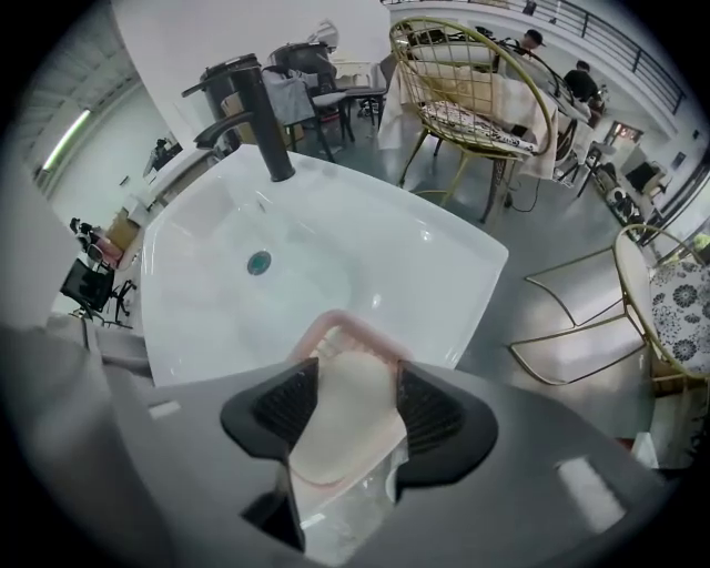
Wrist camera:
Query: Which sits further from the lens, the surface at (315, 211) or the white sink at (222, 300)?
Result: white sink at (222, 300)
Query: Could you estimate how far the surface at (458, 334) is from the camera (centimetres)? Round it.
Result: 13
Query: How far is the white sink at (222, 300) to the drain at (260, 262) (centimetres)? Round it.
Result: 12
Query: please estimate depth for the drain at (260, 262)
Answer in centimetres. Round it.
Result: 33
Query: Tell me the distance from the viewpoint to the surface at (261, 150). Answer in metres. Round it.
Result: 0.20
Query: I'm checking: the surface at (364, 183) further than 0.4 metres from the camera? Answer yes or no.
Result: no
